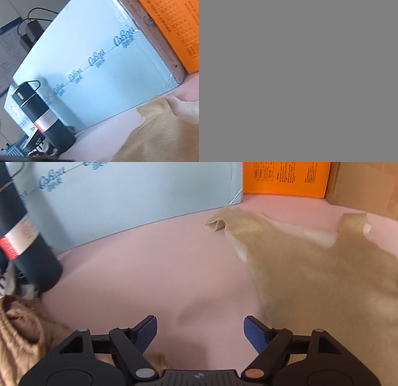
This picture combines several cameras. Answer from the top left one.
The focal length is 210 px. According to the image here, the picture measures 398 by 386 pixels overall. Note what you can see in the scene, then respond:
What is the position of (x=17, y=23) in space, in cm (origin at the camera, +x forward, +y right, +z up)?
(281.3, -113.6, 82.1)

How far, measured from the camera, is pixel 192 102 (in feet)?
0.979

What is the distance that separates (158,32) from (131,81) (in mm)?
120

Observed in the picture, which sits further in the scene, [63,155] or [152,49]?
[63,155]

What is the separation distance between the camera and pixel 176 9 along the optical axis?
0.373m

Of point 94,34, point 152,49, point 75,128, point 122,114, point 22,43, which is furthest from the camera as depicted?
point 22,43

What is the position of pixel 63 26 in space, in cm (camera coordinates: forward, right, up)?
(48.7, -8.4, 12.7)

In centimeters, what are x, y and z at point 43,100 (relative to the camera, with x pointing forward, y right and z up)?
(66.2, -17.4, -5.6)

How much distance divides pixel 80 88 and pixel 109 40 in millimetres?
167

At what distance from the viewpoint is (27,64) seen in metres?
0.623

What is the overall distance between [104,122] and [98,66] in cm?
15.6

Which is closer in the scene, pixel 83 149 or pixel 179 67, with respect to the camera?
pixel 179 67

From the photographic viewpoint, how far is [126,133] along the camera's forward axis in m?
0.401

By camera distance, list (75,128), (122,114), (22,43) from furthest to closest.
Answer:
(22,43) > (75,128) > (122,114)

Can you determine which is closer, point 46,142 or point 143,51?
point 143,51

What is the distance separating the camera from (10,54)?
2.645 metres

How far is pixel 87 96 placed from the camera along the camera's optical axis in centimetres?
55.8

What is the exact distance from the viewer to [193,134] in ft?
0.750

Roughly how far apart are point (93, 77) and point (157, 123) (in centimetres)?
23.6

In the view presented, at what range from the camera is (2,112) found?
2392 millimetres

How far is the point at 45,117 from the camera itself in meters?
0.584

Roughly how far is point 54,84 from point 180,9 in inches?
15.00

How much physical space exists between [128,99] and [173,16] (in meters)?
0.215
